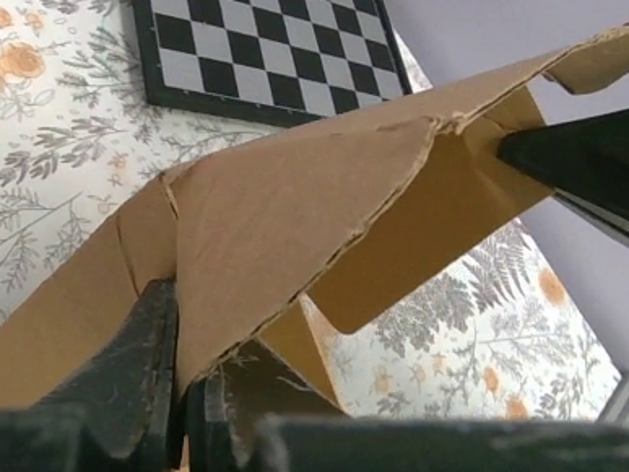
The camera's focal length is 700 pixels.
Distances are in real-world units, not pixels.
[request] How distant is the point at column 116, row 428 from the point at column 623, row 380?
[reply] In the real scene, the point at column 623, row 380 and the point at column 116, row 428 are separated by 83.7 cm, point to point.
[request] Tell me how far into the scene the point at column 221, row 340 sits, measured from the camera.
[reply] The range from the camera to the point at column 221, row 340 is 9.9 cm.
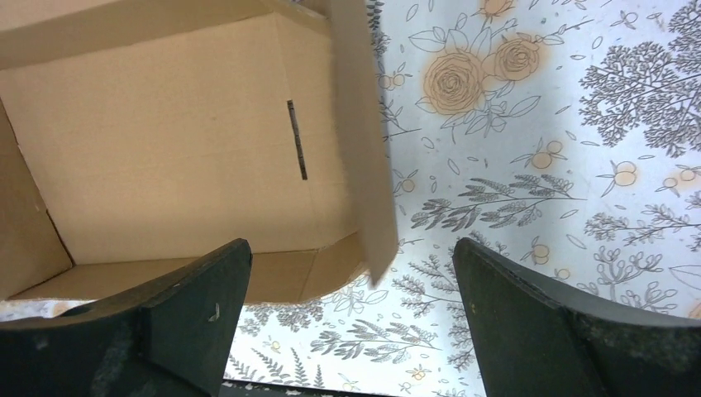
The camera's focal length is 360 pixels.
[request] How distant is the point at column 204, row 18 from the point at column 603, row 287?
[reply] In the real scene, the point at column 603, row 287 and the point at column 204, row 18 are separated by 31.8 cm, point to point.
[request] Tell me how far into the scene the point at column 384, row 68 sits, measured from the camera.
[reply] The range from the camera to the point at column 384, row 68 is 25.7 cm.
